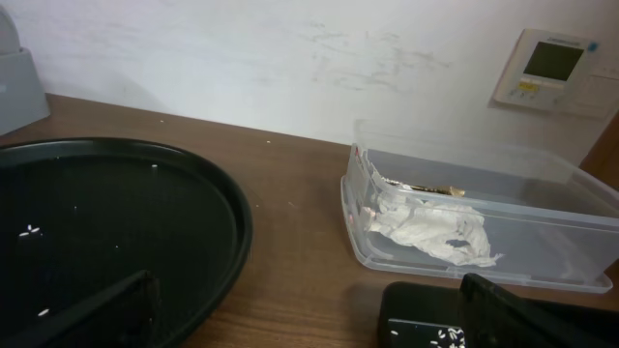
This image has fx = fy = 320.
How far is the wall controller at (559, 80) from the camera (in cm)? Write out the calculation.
Real size: about 12.5 cm
Opposite edges: (554, 110), (568, 36)
Apparent size = sqrt((568 - 554)^2 + (110 - 36)^2) = 75 px
Distance = focal length * real size / apparent size = 320 * 12.5 / 75 = 53.3 cm
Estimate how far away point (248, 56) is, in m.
0.556
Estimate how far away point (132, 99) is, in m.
0.606
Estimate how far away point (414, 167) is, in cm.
49.6
